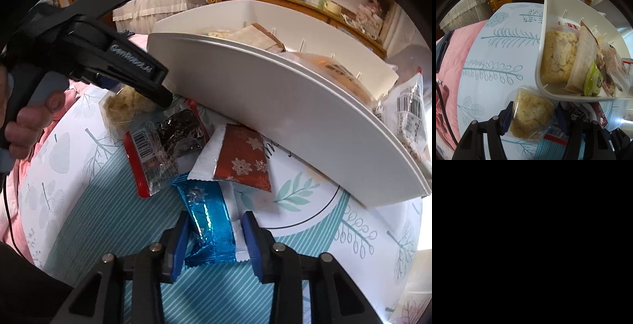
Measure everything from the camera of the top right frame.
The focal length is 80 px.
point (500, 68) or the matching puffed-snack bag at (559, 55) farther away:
point (500, 68)
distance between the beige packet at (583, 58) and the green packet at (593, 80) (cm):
3.4
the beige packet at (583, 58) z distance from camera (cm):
9.3
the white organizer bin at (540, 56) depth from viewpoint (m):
0.055
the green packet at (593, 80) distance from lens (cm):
8.6
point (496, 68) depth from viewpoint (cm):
13.5
